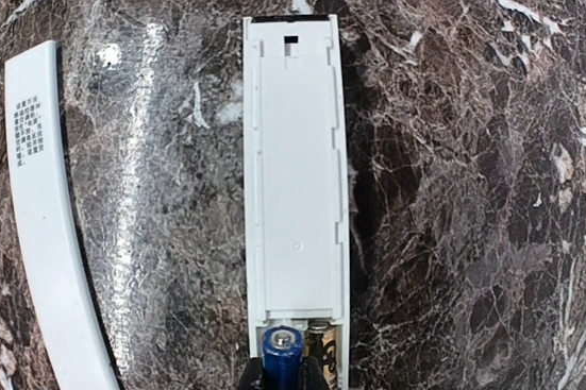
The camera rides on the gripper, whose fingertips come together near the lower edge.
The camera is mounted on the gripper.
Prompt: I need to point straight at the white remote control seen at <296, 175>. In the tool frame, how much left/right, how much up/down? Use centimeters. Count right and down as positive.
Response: [0.4, -4.7]

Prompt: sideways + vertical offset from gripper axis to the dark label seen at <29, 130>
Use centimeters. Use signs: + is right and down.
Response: [-10.1, -5.6]

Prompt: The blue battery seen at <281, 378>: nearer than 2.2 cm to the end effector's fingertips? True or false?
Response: true

